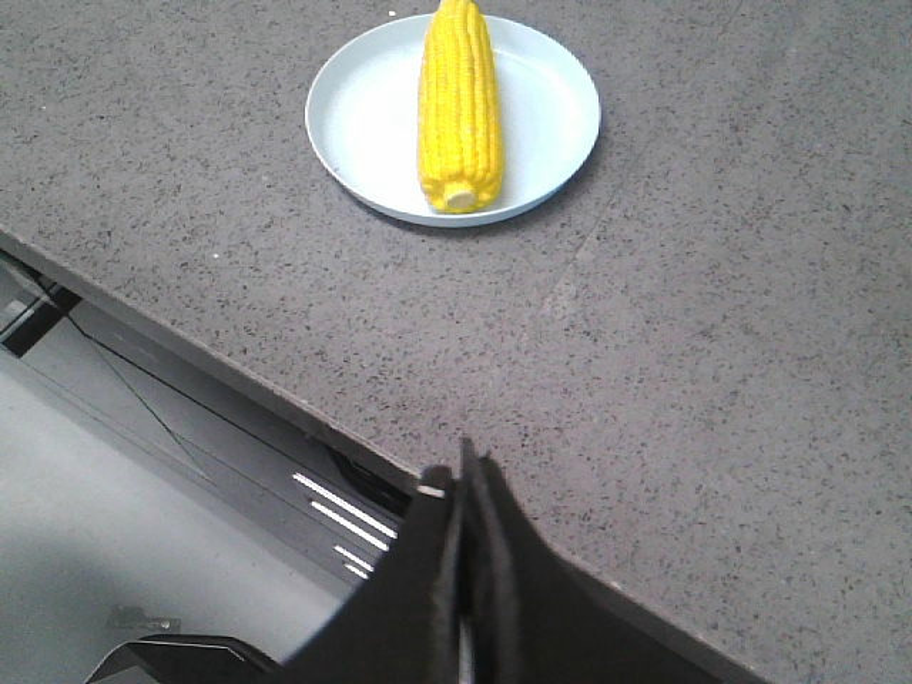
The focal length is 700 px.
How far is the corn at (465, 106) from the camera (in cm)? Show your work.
Real span ≈ 4.6 cm
Edges: (419, 106), (498, 106)
Apparent span = 498 - 419 = 79 px
Distance = focal length * real span / apparent span = 700 * 4.6 / 79 = 40.8 cm
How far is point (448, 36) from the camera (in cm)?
43.3
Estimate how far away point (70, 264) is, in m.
0.401
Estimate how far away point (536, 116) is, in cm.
46.3
